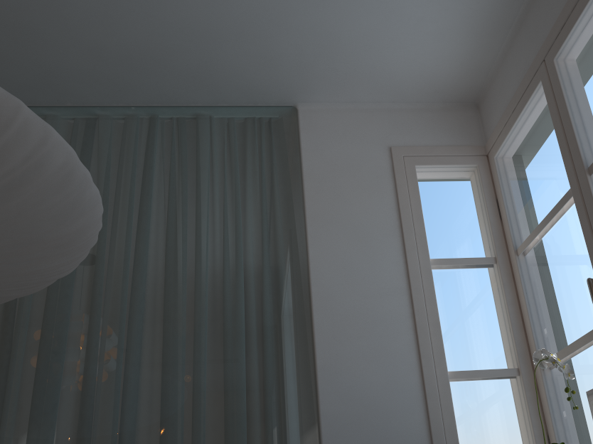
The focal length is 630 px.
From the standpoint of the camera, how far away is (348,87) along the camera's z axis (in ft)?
10.3

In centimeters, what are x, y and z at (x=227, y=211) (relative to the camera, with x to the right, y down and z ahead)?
(-32, -5, 294)

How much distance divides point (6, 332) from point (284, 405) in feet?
3.88

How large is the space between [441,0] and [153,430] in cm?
212

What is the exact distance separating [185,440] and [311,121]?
1.65 meters

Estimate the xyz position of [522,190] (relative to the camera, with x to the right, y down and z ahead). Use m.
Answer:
(12.59, -1.78, 34.81)

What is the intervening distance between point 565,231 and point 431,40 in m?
25.8

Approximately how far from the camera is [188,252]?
2827 millimetres

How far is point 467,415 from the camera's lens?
92.4 ft

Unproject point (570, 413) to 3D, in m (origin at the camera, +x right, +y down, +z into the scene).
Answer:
(14.63, 10.20, 32.60)

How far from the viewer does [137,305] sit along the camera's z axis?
270 centimetres

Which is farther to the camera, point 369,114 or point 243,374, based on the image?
point 369,114

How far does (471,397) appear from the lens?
93.3 feet

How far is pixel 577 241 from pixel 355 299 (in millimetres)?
25976

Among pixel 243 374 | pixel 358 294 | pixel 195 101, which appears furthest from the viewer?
pixel 195 101

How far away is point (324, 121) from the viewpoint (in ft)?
10.5

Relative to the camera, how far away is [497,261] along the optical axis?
2.90m

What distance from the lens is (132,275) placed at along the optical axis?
276 cm

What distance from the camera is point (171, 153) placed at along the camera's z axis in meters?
3.07

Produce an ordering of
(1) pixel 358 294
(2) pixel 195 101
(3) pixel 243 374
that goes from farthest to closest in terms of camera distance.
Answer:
(2) pixel 195 101 → (1) pixel 358 294 → (3) pixel 243 374

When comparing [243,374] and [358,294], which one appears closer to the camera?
[243,374]

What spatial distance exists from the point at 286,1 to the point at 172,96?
0.81m

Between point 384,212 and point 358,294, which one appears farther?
point 384,212
